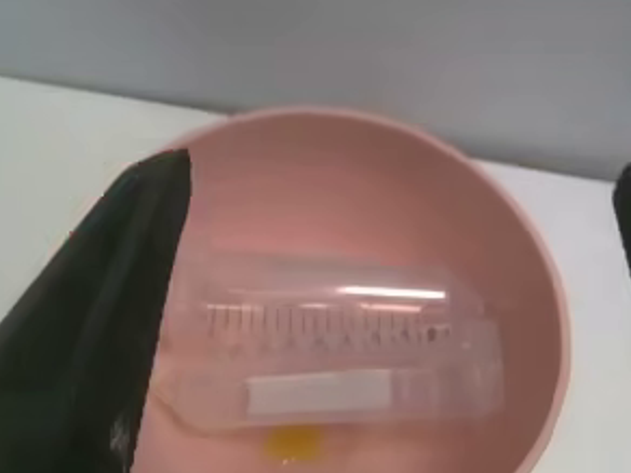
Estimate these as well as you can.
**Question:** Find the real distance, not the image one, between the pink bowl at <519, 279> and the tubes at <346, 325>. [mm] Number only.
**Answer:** 70

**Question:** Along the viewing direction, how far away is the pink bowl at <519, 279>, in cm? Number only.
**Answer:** 23.3

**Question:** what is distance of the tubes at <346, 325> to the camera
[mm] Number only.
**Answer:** 270

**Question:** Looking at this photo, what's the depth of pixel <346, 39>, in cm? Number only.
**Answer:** 29.5

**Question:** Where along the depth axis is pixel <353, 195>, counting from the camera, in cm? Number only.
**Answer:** 27.0

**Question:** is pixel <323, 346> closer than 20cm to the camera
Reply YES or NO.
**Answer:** NO.

